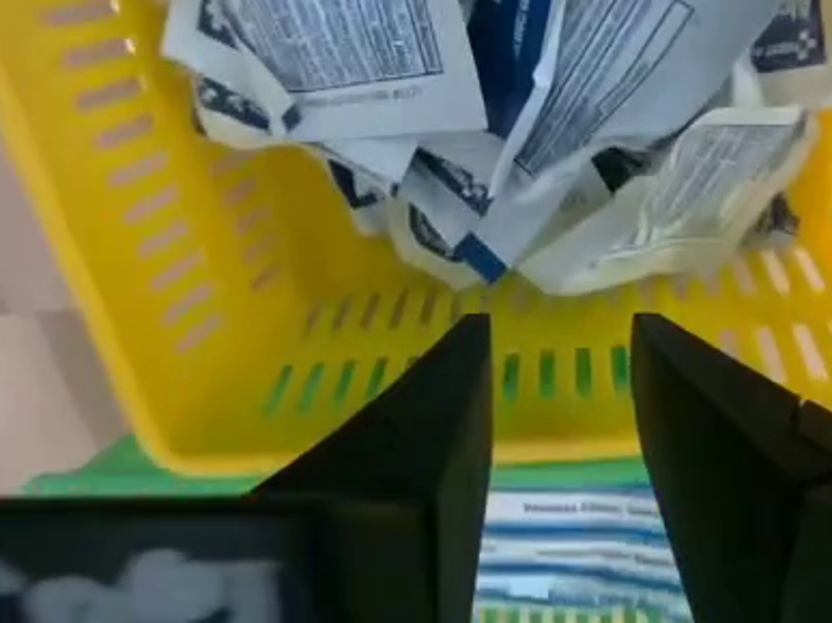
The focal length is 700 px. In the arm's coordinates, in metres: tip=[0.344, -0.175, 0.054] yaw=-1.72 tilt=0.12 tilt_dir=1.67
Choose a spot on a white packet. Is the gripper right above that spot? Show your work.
White packet: at (669, 228)
Where the gripper would land: (582, 282)
Offset right in the picture ≈ 0.016 m
Offset up in the picture ≈ 0.008 m
Picture right, in the arm's axes = (cos(yaw), sin(yaw)) = (cos(-1.72), sin(-1.72)) = (-0.149, -0.989)
Picture up, in the arm's axes = (-sin(yaw), cos(yaw)) = (0.989, -0.149)
Move = offset right × picture right + offset up × picture up = 0.016 × (-0.149, -0.989) + 0.008 × (0.989, -0.149) = (0.006, -0.017) m
Target = tip + move = (0.344, -0.175) + (0.006, -0.017) = (0.350, -0.192) m
Length of the move = √(0.006² + (-0.017)²) = 0.018 m
Lined up (within 0.02 m)? 0.018 < 0.02, so yes
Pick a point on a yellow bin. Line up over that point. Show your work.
Yellow bin: at (259, 312)
Where the gripper would land: (582, 282)
Offset right in the picture ≈ -0.072 m
Offset up in the picture ≈ -0.018 m
Picture right, in the arm's axes = (cos(yaw), sin(yaw)) = (cos(-1.72), sin(-1.72)) = (-0.149, -0.989)
Picture up, in the arm's axes = (-sin(yaw), cos(yaw)) = (0.989, -0.149)
Move = offset right × picture right + offset up × picture up = -0.072 × (-0.149, -0.989) + (-0.018) × (0.989, -0.149) = (-0.007, 0.074) m
Target = tip + move = (0.344, -0.175) + (-0.007, 0.074) = (0.337, -0.101) m
Length of the move = √((-0.007)² + 0.074²) = 0.074 m
Lined up before the move (within 0.02 m)? 0.074 ≥ 0.02, so no
